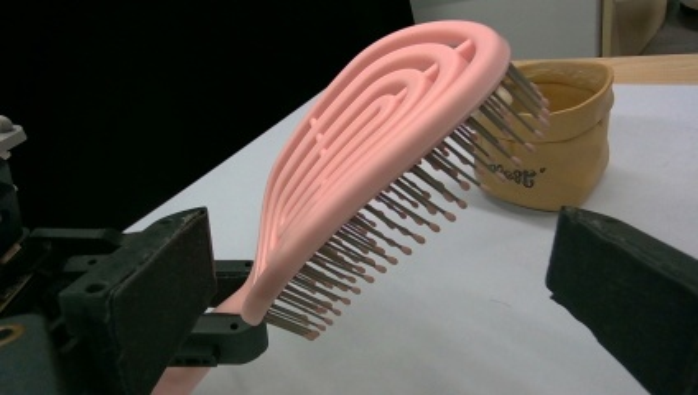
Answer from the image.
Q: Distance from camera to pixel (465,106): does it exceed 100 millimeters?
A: Nope
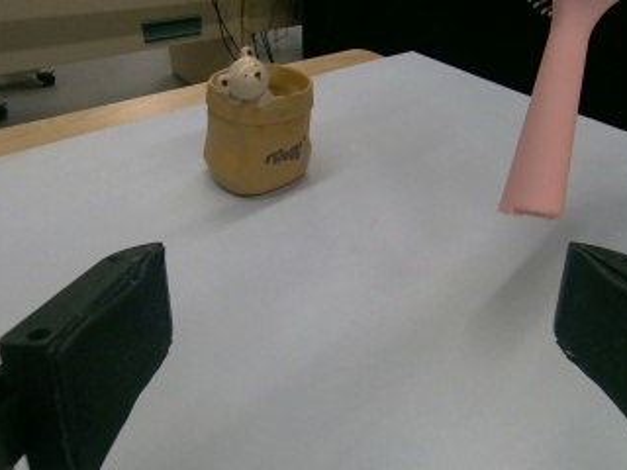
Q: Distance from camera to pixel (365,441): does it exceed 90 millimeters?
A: Yep
